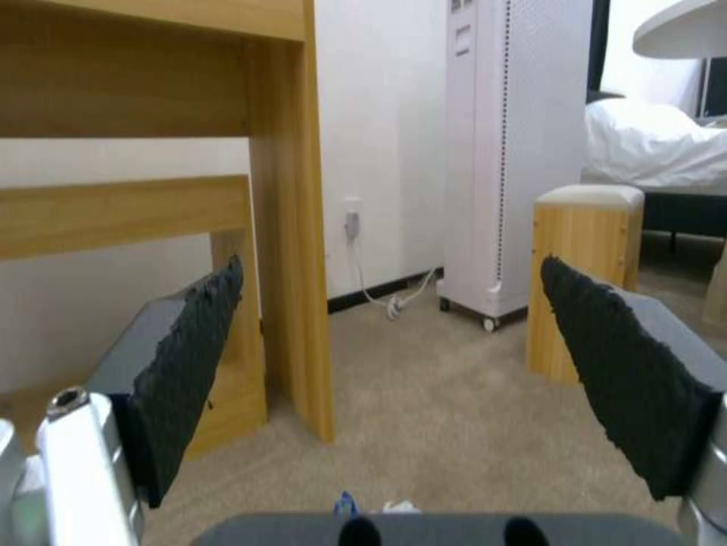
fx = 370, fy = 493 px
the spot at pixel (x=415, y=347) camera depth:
48.9 inches.
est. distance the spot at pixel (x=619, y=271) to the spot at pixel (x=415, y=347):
23.8 inches.
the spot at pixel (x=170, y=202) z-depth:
29.5 inches.
